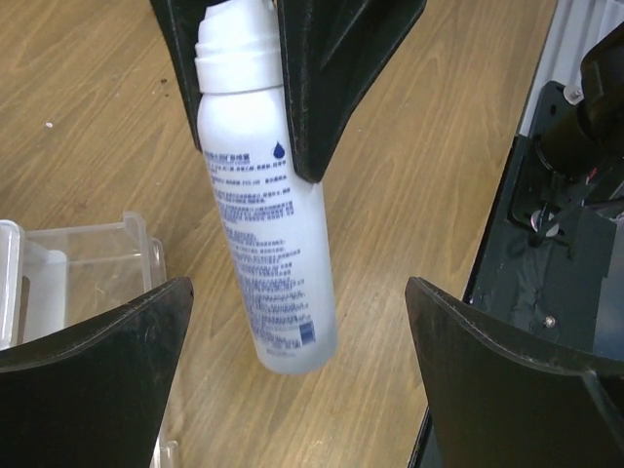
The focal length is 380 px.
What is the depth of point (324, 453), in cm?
28.9
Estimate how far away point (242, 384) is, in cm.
29.6
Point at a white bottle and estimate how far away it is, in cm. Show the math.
Position in the image: (271, 212)
Endpoints: (216, 199), (299, 178)
Size in pixels = √((299 − 216)² + (199 − 178)²) = 86 px
Real size ≈ 3.3 cm
Distance = focal length × real size ÷ size in pixels = 380 × 3.3 ÷ 86 = 14.6 cm
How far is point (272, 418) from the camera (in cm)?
29.2
